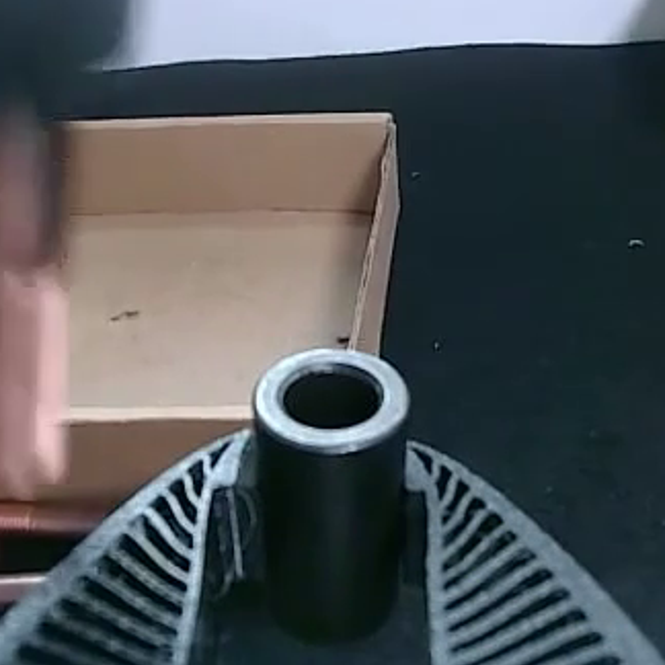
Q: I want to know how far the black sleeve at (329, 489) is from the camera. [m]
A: I'd say 0.112m.
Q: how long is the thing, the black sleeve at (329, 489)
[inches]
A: It's about 1.6in long.
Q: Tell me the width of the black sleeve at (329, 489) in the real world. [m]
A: I'd say 0.019m.
